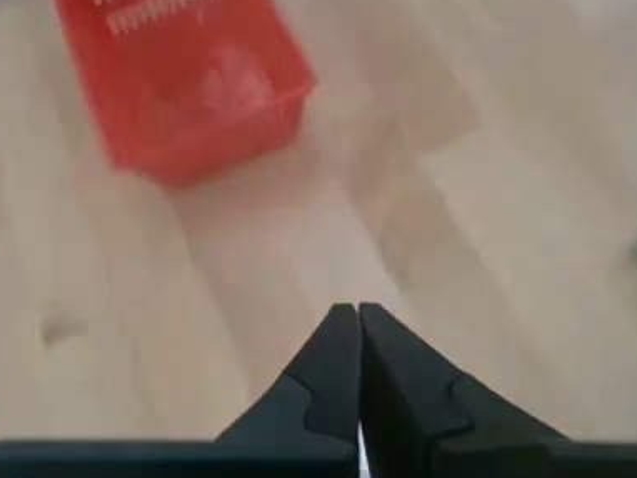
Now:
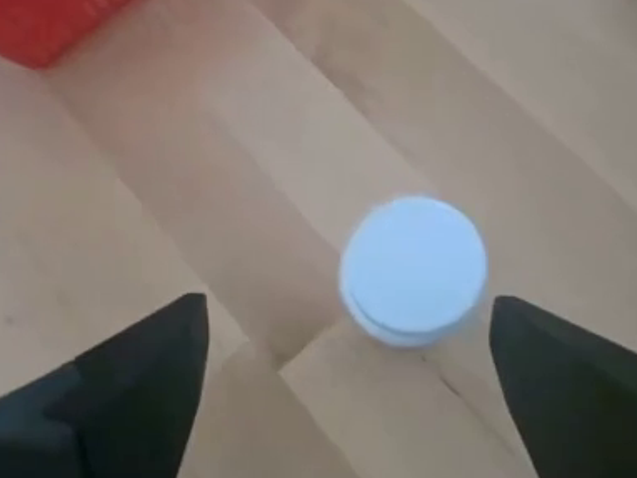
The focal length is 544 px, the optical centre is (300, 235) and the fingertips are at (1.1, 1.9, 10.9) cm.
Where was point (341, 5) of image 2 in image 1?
[404, 204]
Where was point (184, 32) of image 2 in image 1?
[281, 188]
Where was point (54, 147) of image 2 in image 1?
[164, 253]
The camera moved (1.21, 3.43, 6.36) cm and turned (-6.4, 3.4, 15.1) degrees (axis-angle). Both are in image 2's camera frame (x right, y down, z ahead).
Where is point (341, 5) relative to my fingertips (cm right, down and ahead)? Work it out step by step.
Same point in image 1: (404, 204)
Lens distortion: small
With the camera's turn undone = (404, 204) rotated by (6.4, -3.4, -15.1) degrees = (353, 122)
Shift in y = 122 - 5 = 117 px
Pixels from centre = 122 - 235 = -113 px
Depth = (focal length * move down - pixels from centre * move ahead) / shift = (544 * 3.43 - (-113) * 6.36) / 117 = (1865.92 - (-718.68)) / 117 = 2584.6 / 117 = 22.1 cm
Right of the camera = (x - centre x) * depth / focal length = (341 - 300) * 22.1 / 544 = 1.7 cm
Down from the camera = (y - centre y) * depth / focal length = (5 - 235) * 22.1 / 544 = -9.3 cm
From the fingertips = (right, down, depth) - fingertips = (1.7, -9.3, 22.1) - (1.1, 1.9, 10.9) = (0.6, -11.2, 11.2) cm
Between the fingers? no
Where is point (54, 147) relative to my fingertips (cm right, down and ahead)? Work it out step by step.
Same point in image 1: (164, 253)
Lens distortion: small
With the camera's turn undone = (164, 253) rotated by (6.4, -3.4, -15.1) degrees = (131, 232)
Shift in y = 232 - 147 = 85 px
Pixels from centre = 232 - 235 = -3 px
Depth = (focal length * move down - pixels from centre * move ahead) / shift = (544 * 3.43 - (-3) * 6.36) / 85 = (1865.92 - (-19.08)) / 85 = 1885 / 85 = 22.2 cm
Right of the camera = (x - centre x) * depth / focal length = (54 - 300) * 22.2 / 544 = -10.0 cm
Down from the camera = (y - centre y) * depth / focal length = (147 - 235) * 22.2 / 544 = -3.6 cm
From the fingertips = (right, down, depth) - fingertips = (-10.0, -3.6, 22.2) - (1.1, 1.9, 10.9) = (-11.1, -5.5, 11.3) cm
Between the fingers? no
